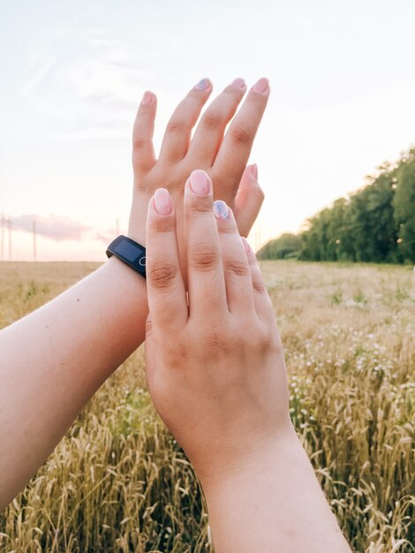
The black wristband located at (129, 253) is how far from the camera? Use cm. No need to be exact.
62 cm
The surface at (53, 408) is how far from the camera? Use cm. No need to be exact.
51 cm
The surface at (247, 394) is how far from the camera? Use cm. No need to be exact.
40 cm
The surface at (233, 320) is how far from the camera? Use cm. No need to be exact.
41 cm
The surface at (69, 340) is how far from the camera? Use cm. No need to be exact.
53 cm
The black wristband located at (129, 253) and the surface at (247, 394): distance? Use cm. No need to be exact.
24 cm
